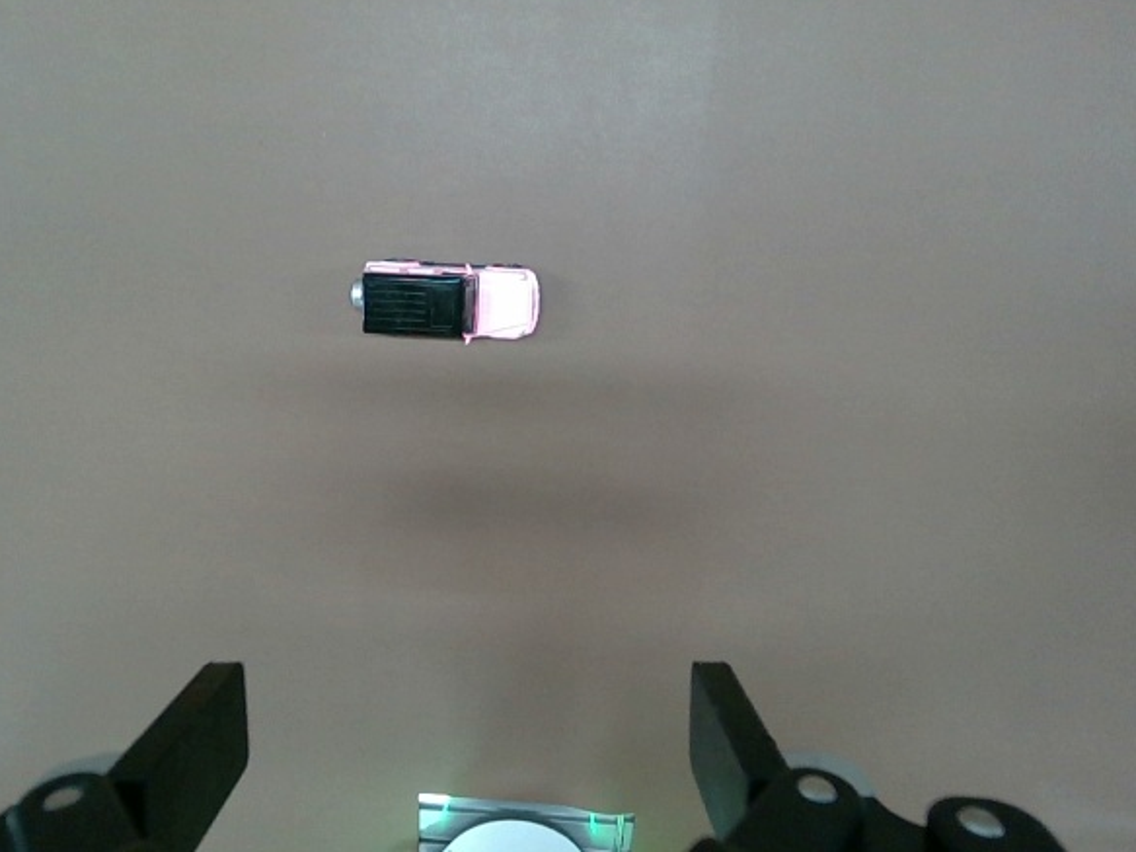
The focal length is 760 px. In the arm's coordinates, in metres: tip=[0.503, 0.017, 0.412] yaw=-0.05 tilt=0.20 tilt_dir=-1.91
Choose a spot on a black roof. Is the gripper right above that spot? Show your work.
Black roof: pixel (402, 305)
Spot straight below the gripper: (534, 325)
Offset right in the image ≈ -0.090 m
Offset up in the image ≈ 0.021 m
Image right, in the arm's axes = (cos(yaw), sin(yaw)) = (cos(-0.05), sin(-0.05)) = (0.999, -0.050)
Image up, in the arm's axes = (-sin(yaw), cos(yaw)) = (0.050, 0.999)
Move = offset right × image right + offset up × image up = -0.090 × (0.999, -0.050) + 0.021 × (0.050, 0.999) = (-0.089, 0.025) m
Goal = tip + move = (0.503, 0.017) + (-0.089, 0.025) = (0.414, 0.042) m
Length of the move = √((-0.089)² + 0.025²) = 0.092 m
Lined up (within 0.02 m)? 0.092 ≥ 0.02, so no
